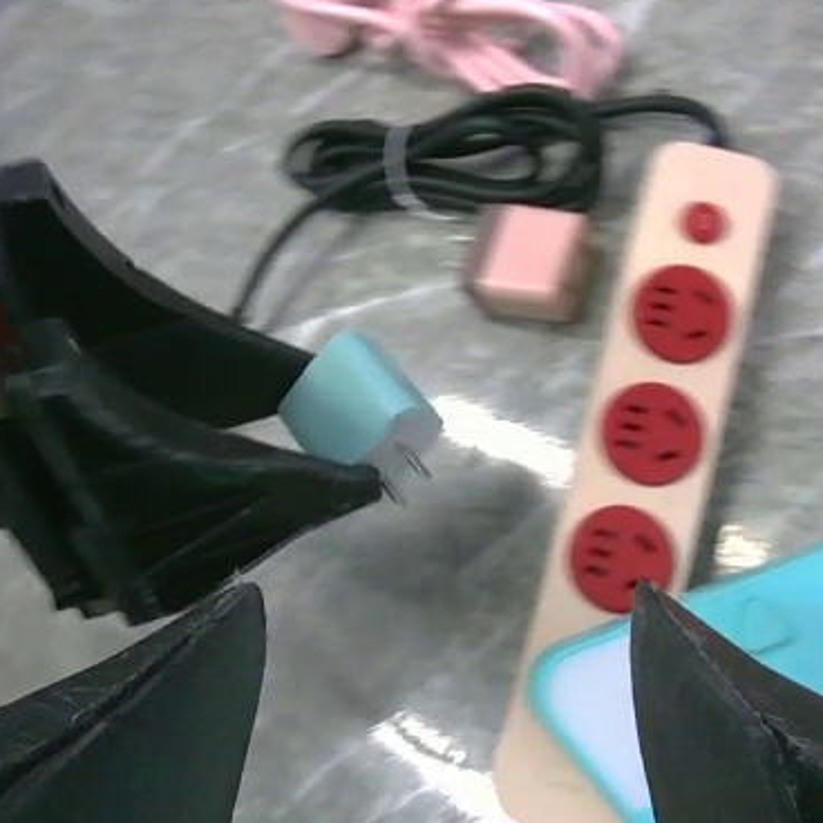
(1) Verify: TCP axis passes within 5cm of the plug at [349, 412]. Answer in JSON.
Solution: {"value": false}
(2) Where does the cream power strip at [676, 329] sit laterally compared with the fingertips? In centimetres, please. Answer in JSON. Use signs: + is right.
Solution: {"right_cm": 7.5}
